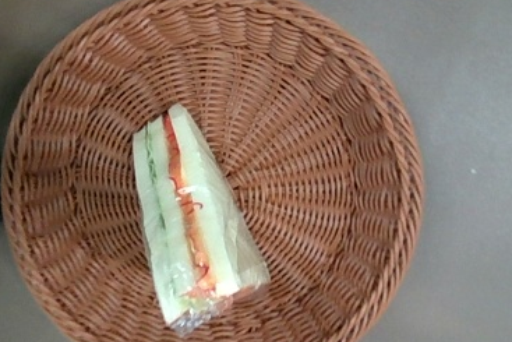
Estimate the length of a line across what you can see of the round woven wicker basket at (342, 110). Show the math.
Real size ~ 29.0 cm
Edges: (2, 188), (423, 188)
Apparent size = 423 - 2 = 421 px
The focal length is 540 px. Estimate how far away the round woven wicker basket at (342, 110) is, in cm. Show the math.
Distance from the camera = focal length * real size / apparent size = 540 * 29.0 / 421 = 37.2 cm
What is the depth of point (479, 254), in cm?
43.0
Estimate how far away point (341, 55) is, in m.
0.347
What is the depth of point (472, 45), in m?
0.399
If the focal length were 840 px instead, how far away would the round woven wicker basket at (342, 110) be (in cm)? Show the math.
Distance from the camera = focal length * real size / apparent size = 840 * 29.0 / 421 = 57.9 cm
